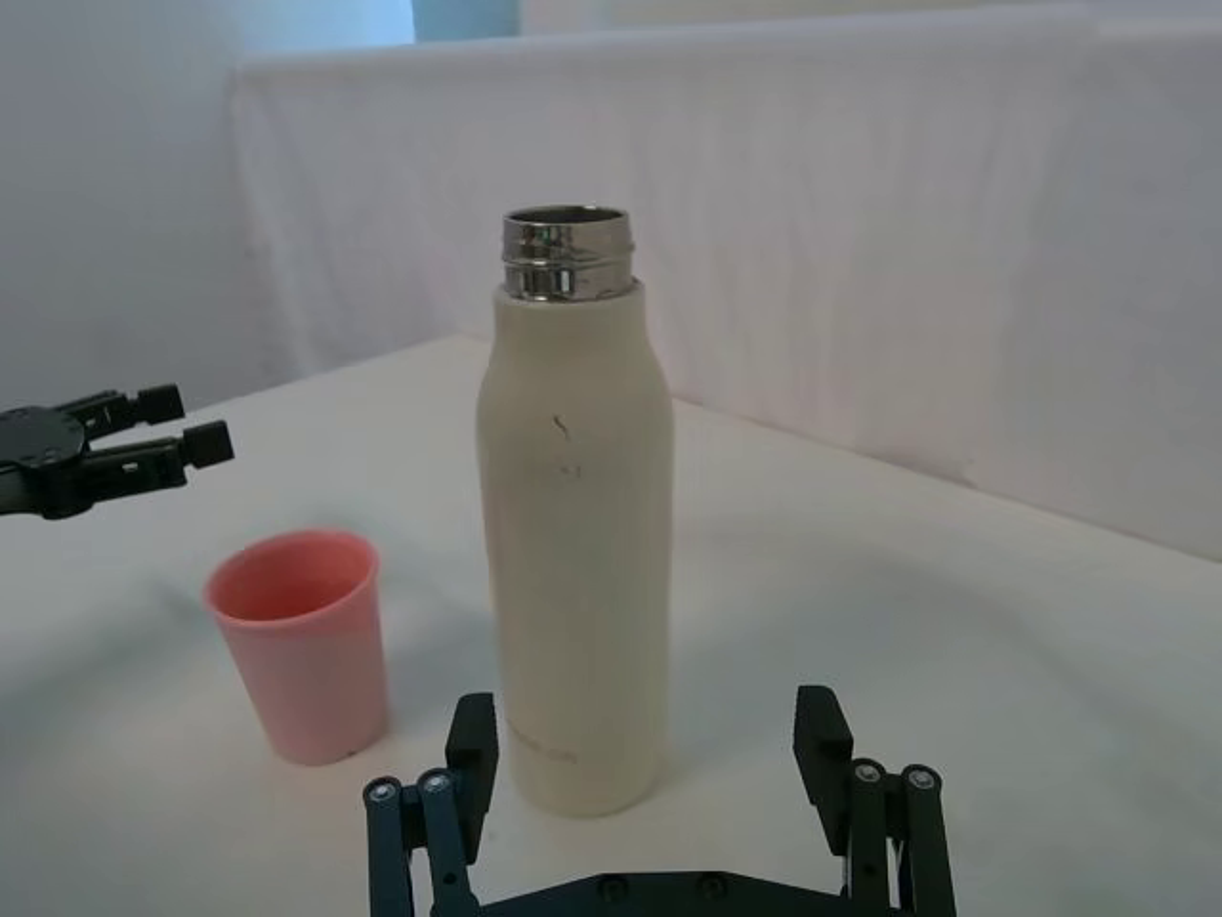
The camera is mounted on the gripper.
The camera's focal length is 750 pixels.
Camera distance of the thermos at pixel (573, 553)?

0.240 metres

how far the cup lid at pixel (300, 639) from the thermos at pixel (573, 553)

0.121 metres

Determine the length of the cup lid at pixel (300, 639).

0.100 metres

